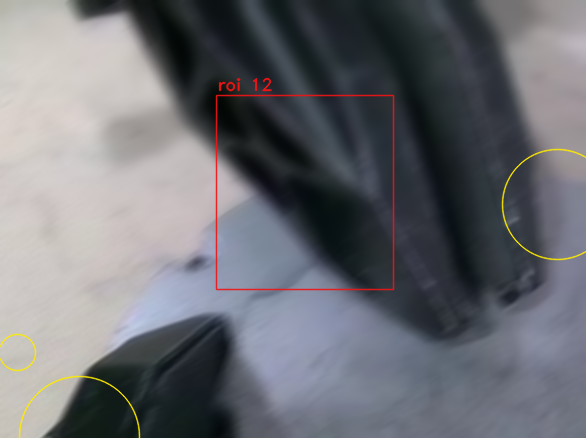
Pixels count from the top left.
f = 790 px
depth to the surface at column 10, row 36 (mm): 169
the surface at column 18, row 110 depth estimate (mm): 158
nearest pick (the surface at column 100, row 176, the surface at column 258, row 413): surface at column 258, row 413
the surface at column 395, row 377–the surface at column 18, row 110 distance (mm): 98
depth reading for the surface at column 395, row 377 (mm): 95
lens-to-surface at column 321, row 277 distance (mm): 105
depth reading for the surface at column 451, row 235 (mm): 102
